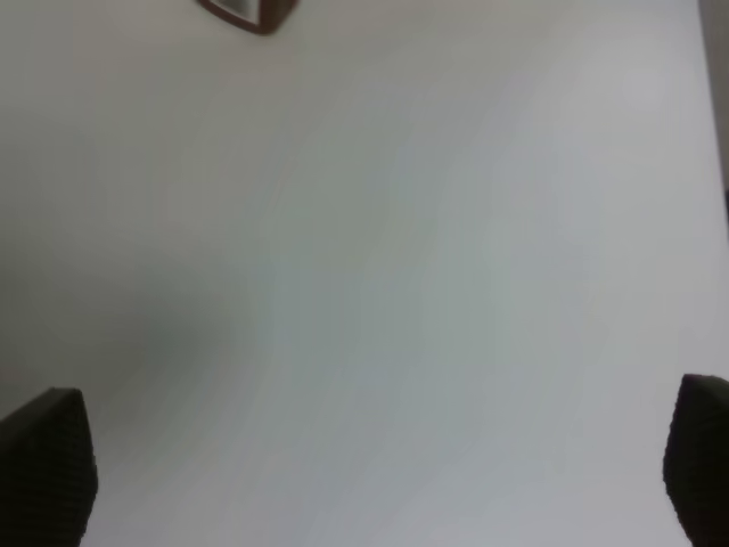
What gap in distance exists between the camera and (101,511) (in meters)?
0.270

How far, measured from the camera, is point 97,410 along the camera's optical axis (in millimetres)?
284

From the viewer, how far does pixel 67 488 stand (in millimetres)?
107

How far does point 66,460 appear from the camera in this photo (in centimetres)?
10.7

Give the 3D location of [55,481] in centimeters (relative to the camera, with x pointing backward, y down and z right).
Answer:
(-10.3, 3.0, -4.6)

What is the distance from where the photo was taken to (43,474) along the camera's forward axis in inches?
3.93

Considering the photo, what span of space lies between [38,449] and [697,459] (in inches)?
3.99

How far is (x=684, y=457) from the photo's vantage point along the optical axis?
4.67 inches

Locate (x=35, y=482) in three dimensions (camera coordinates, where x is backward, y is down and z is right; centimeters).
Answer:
(-9.7, 2.9, -4.6)

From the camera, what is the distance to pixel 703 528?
11.3 centimetres

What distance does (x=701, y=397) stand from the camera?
114mm

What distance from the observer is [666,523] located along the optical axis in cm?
32.7

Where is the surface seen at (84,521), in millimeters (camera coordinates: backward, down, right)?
(-115, 41, -46)
